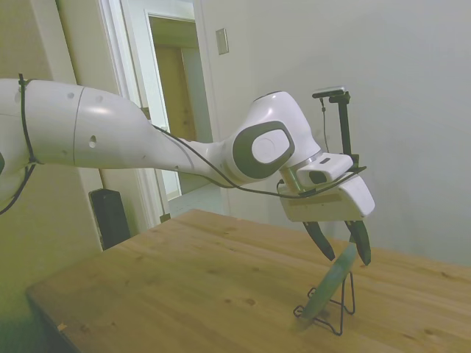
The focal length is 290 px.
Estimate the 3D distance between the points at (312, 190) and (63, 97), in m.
0.40
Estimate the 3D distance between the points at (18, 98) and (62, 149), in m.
0.07
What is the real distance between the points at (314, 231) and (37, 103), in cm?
50.2
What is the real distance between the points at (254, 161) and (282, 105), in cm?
11.8
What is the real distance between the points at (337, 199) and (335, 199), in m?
0.005
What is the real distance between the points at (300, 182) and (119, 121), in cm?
30.4
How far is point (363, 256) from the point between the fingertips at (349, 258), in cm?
5.2
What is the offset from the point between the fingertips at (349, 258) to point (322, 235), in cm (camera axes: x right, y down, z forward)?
-4.2, -3.8, 3.1
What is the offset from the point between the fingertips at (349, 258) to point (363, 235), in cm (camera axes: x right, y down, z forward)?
0.5, -5.4, -5.2
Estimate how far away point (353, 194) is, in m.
0.45
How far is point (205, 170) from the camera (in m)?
0.55
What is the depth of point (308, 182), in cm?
49.3
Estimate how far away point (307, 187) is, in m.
0.52
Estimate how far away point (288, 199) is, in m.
0.60
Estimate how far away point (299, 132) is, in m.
0.49
